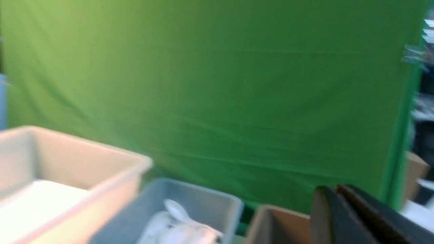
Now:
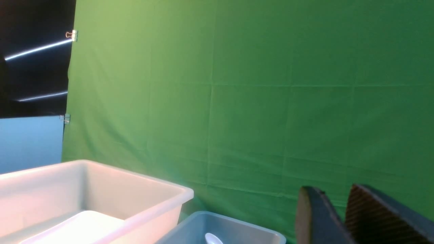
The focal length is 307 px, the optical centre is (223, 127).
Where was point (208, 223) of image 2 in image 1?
[168, 190]
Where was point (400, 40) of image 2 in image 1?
[358, 7]
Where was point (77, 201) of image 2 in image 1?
[29, 170]
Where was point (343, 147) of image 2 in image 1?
[298, 116]
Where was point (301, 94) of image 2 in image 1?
[259, 61]
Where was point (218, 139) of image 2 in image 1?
[175, 106]
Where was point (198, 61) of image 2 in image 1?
[150, 21]
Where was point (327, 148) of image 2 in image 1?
[283, 116]
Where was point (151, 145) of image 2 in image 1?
[104, 111]
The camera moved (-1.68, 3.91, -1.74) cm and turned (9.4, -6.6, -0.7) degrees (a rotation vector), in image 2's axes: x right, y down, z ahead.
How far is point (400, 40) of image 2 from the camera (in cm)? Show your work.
Match in image 1: (358, 7)
Lens distortion: small
Without the rotation = (358, 7) rotated by (-9.4, 6.6, 0.7) degrees = (396, 59)
Parallax in y = 59 − 40 = 19 px
Pixels from centre = 59 − 127 = -68 px
Depth = (focal length × move down − pixels from centre × move ahead) ÷ parallax = (307 × 3.91 − (-68) × (-1.74)) ÷ 19 = (1200.37 − 118.32) ÷ 19 = 1082.05 ÷ 19 = 56.9 cm
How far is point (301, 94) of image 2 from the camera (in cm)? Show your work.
Match in image 1: (259, 61)
Lens distortion: small
Without the rotation = (259, 61) rotated by (-9.4, 6.6, 0.7) degrees = (295, 112)
Parallax in y = 112 − 94 = 18 px
Pixels from centre = 112 − 127 = -15 px
Depth = (focal length × move down − pixels from centre × move ahead) ÷ parallax = (307 × 3.91 − (-15) × (-1.74)) ÷ 18 = (1200.37 − 26.1) ÷ 18 = 1174.27 ÷ 18 = 65.2 cm
